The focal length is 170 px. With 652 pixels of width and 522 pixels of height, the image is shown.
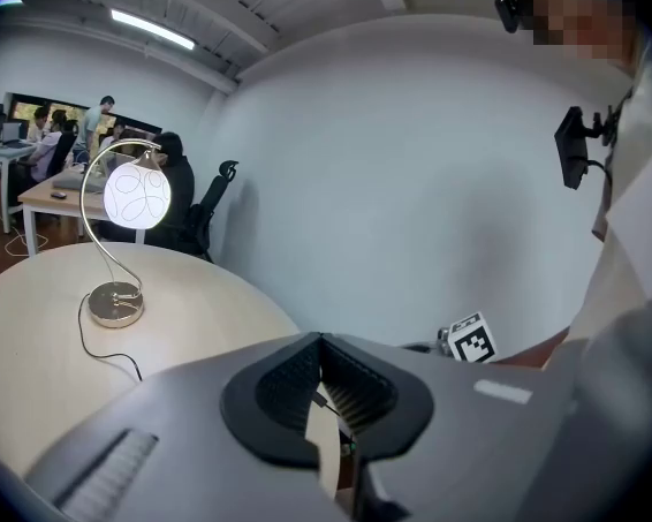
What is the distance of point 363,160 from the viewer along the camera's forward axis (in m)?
0.793

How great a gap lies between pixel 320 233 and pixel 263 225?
51.3cm

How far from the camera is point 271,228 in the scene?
114.1 centimetres

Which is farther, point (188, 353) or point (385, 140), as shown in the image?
point (385, 140)

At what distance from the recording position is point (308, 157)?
98.5 cm

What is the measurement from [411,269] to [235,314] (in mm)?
674

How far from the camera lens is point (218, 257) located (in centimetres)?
157.4

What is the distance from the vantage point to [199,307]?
1.428ft

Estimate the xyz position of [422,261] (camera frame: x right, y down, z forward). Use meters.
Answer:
(0.390, 0.003, 0.663)

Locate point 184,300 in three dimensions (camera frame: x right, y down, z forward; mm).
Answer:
(-413, 122, 420)

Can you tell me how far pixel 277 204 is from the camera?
1.116 m

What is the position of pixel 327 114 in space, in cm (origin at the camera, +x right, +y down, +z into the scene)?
(2.3, -93.9, 90.8)

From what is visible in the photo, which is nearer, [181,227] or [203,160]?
[181,227]

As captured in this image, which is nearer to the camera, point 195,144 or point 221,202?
point 221,202

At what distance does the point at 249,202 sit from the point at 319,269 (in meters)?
0.877

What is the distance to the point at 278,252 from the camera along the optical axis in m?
1.098

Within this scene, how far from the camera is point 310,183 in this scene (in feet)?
3.182

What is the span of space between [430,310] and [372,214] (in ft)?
1.575

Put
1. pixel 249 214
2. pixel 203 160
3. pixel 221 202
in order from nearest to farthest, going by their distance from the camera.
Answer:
pixel 249 214 < pixel 221 202 < pixel 203 160

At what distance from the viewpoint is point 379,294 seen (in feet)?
2.478

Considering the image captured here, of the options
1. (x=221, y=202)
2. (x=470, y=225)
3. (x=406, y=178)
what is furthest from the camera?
(x=221, y=202)

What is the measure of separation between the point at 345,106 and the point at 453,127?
642mm

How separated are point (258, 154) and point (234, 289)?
1.249m
